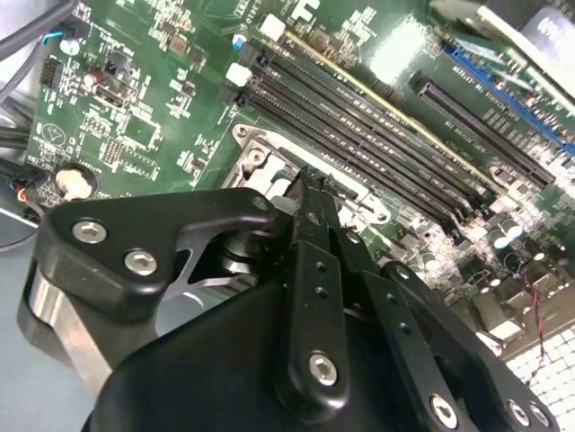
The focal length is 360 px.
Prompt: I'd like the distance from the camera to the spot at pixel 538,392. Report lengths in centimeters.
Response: 19.9 centimeters

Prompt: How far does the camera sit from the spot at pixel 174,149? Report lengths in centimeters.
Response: 19.2 centimeters

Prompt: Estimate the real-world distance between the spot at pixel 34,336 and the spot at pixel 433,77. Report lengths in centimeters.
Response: 17.6 centimeters

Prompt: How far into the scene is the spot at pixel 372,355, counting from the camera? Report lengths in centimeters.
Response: 7.9 centimeters

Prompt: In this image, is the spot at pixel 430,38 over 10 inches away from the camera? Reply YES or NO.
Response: NO

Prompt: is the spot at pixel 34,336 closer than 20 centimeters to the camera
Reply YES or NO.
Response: YES

